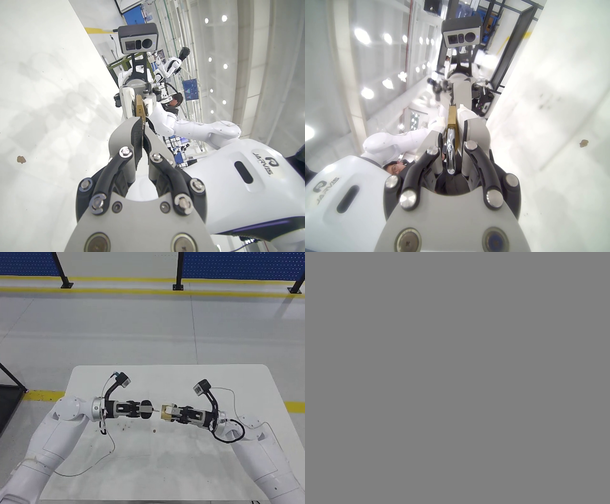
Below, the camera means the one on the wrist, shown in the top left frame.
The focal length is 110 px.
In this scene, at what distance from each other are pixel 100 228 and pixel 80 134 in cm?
31.2

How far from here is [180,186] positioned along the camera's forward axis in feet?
0.220

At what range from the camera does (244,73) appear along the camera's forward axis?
3571 millimetres

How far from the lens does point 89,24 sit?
1.887 m

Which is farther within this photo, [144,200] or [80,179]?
[144,200]

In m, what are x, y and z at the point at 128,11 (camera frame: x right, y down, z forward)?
(-0.624, -4.648, 4.305)

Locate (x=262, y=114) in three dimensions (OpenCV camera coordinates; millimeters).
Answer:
(3972, -434, 3587)

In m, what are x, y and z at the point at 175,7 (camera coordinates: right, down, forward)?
(1.213, -4.549, 4.001)

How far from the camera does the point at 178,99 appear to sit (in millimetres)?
2369

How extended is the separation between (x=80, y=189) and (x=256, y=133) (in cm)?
588.0

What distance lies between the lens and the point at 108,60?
7.328 ft

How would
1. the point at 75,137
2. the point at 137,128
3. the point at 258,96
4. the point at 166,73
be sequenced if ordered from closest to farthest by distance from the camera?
the point at 137,128, the point at 75,137, the point at 166,73, the point at 258,96

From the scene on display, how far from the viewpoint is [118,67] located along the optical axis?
243.2cm

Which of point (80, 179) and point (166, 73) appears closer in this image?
point (80, 179)

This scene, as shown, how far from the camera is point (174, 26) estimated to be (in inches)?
175.60

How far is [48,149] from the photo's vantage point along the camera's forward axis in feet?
0.731

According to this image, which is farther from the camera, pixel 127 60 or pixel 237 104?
pixel 237 104

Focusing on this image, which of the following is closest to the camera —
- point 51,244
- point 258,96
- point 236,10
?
point 51,244

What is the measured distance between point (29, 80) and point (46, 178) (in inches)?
7.93

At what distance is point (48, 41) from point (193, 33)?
18.754ft

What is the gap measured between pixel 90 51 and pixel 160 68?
6.646ft

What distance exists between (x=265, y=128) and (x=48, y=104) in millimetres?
5435

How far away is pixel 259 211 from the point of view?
0.247 m
